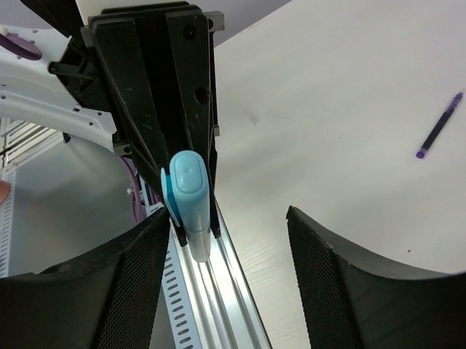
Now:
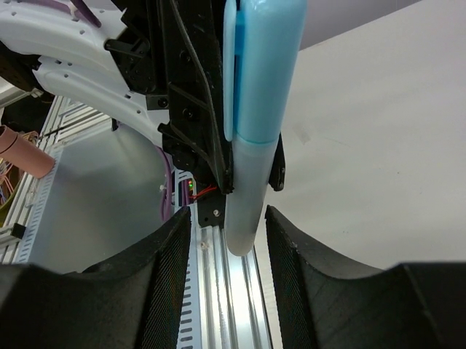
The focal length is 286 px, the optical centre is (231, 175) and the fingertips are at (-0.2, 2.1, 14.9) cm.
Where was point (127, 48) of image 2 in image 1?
[74, 70]
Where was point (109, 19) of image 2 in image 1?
[47, 41]
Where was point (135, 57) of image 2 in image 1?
[84, 78]
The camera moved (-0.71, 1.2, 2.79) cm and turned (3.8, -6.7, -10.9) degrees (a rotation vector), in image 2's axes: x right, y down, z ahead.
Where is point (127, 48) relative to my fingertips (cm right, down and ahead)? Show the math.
Same point in image 1: (74, 70)
Lens distortion: small
With the camera's turn undone = (74, 70) rotated by (-3.8, 6.7, 10.9) degrees = (137, 73)
Shift in y = 73 - 48 = 25 px
Pixels from centre = 73 - 175 = -102 px
Depth = (focal length · move down - pixels from centre · move ahead) / shift = (286 · 1.2 - (-102) · 2.79) / 25 = (343.2 - (-284.58)) / 25 = 627.78 / 25 = 25.1 cm
Right of the camera ≈ -9.2 cm
Down from the camera ≈ -11.3 cm
From the fingertips = (right, down, depth) - fingertips = (-9.2, -11.3, 25.1) - (-0.2, 2.1, 14.9) = (-9.0, -13.4, 10.2) cm
If I closed now, would that point be between the fingertips? no
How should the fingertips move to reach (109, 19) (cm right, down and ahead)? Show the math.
Same point in image 1: (47, 41)
Lens distortion: small
With the camera's turn undone = (47, 41) rotated by (-3.8, 6.7, 10.9) degrees = (119, 44)
Shift in y = 44 - 19 = 25 px
Pixels from centre = 44 - 175 = -131 px
Depth = (focal length · move down - pixels from centre · move ahead) / shift = (286 · 1.2 - (-131) · 2.79) / 25 = (343.2 - (-365.49)) / 25 = 708.69 / 25 = 28.3 cm
Right of the camera ≈ -12.3 cm
Down from the camera ≈ -15.6 cm
From the fingertips = (right, down, depth) - fingertips = (-12.3, -15.6, 28.3) - (-0.2, 2.1, 14.9) = (-12.1, -17.7, 13.4) cm
If I closed now, would that point be between the fingertips? no
